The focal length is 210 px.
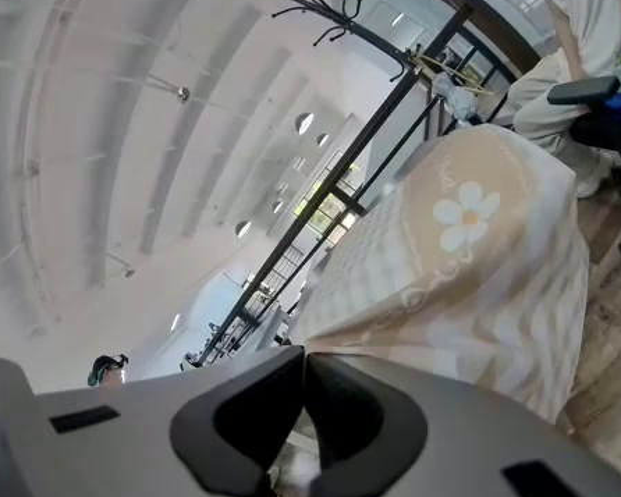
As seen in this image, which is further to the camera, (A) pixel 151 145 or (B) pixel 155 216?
(B) pixel 155 216

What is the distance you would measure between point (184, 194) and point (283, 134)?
3.103 meters

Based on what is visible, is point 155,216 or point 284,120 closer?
point 155,216

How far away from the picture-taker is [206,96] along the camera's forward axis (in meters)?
3.031

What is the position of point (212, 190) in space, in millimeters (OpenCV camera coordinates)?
(-2444, -1462, 4888)

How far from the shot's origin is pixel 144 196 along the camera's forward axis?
3.284 metres

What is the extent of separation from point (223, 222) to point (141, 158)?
3255 millimetres

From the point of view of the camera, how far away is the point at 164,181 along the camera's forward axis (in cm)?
358.4

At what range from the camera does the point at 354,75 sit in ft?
11.465

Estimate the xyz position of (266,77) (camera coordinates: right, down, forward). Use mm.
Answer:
(-925, -3697, 3776)

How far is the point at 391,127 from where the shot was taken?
7.835 feet

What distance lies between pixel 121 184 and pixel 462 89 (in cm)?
417.1

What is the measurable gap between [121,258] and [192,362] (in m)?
3.142

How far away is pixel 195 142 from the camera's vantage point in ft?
11.698

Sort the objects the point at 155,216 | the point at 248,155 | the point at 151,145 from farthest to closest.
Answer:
the point at 248,155, the point at 155,216, the point at 151,145

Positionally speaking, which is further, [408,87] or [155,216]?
[155,216]

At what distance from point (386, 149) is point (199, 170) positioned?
12.693ft

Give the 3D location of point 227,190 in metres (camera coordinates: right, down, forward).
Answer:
(-2.191, -1.553, 5.277)

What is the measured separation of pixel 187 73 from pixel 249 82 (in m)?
1.502

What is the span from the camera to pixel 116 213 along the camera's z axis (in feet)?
9.300

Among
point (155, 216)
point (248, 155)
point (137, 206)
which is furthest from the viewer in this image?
point (248, 155)

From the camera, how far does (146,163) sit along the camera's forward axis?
114.18 inches

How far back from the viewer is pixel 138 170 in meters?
2.808
